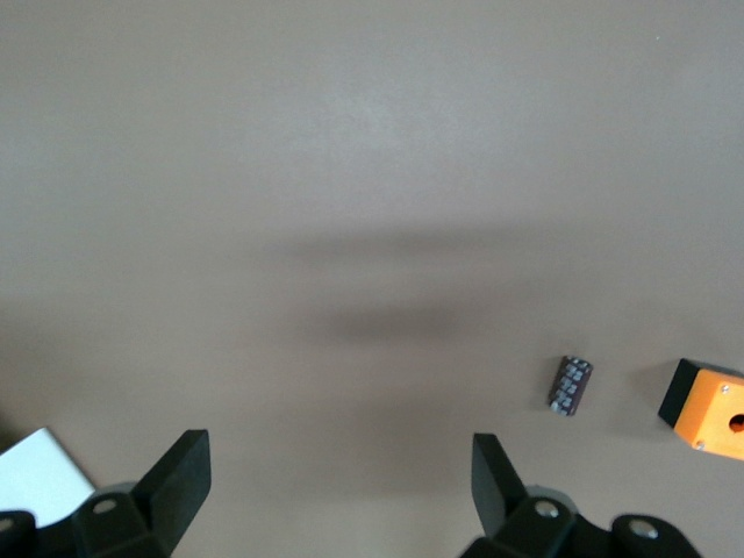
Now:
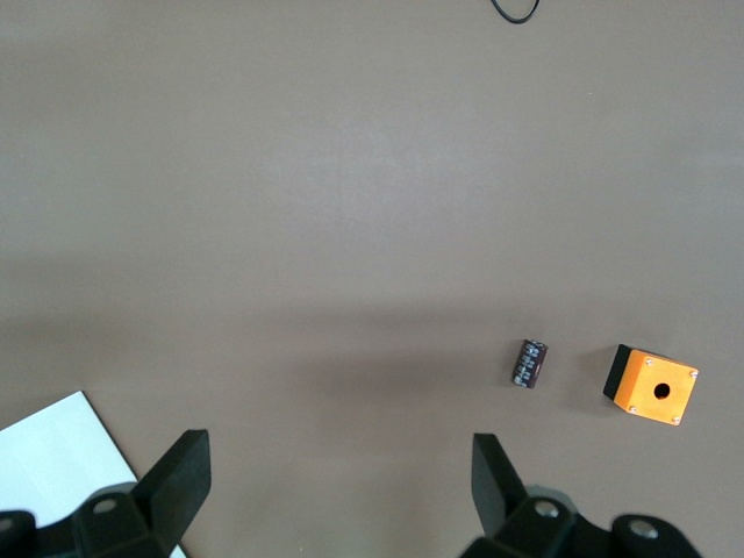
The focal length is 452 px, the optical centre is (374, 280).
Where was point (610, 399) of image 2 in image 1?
[669, 425]
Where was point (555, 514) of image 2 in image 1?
on the gripper
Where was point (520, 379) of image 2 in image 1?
[558, 405]
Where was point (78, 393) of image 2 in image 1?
[42, 430]
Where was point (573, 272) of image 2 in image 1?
[627, 274]
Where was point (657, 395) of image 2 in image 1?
[732, 428]
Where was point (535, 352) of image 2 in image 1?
[577, 374]
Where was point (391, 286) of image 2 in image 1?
[399, 298]
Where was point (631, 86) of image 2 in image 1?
[717, 24]
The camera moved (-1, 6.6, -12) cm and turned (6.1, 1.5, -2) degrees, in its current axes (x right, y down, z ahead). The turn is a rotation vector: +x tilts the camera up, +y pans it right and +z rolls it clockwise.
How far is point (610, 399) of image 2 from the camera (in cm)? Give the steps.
Match in image 1: (669, 425)
Lens distortion: small
With the camera's turn undone = (669, 425) rotated by (-6.1, -1.5, 2) degrees = (658, 488)
Disparity in y = 488 - 399 = 89 px
Pixels from centre = 488 - 280 = 208 px
Depth = (focal length · move down - pixels from centre · move ahead) / disparity = (452 · 6.6 - 208 · (-12)) / 89 = (2983.2 - (-2496)) / 89 = 5479.2 / 89 = 61.6 cm
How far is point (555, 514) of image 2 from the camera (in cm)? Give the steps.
Match in image 1: it moves with the camera, so can't triangulate
Depth by eye ≈ 10.2 cm
